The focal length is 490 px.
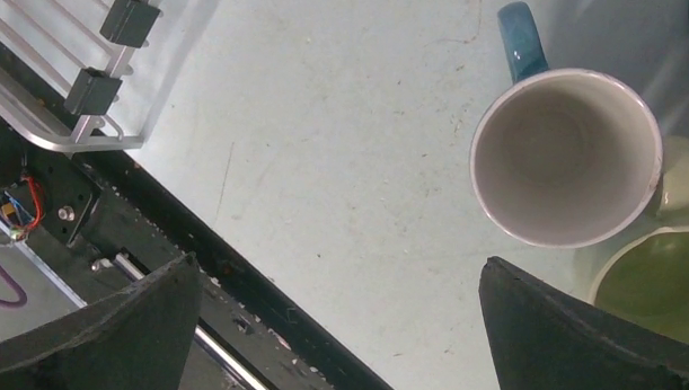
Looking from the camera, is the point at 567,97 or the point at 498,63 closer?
the point at 567,97

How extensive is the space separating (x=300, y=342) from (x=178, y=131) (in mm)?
203

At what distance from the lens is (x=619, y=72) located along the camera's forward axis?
0.297 meters

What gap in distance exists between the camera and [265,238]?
39.4 cm

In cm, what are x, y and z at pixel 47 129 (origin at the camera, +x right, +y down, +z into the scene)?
(-27.4, -6.1, 44.8)

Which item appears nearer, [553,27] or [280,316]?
[553,27]

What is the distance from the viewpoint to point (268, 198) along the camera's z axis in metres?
0.386

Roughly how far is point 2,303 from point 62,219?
0.144m

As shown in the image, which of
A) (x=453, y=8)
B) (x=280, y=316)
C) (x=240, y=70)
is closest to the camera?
(x=453, y=8)

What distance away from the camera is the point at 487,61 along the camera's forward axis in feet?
1.047

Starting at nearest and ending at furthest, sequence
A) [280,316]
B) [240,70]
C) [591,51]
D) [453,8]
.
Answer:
[591,51]
[453,8]
[240,70]
[280,316]

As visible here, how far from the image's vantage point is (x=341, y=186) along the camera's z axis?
36.6cm

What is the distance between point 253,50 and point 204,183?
115 mm

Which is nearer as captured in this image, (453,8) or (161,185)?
(453,8)

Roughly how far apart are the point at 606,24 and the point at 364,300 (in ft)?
0.812

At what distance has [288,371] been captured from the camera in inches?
15.98

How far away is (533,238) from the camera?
229 mm

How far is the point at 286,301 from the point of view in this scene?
0.409m

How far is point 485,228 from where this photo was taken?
0.338 meters

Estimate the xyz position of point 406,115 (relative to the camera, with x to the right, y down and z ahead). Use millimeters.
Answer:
(43, -55, 342)

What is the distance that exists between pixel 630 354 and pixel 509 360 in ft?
0.161

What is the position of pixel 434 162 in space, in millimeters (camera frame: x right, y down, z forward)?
(63, -22, 341)
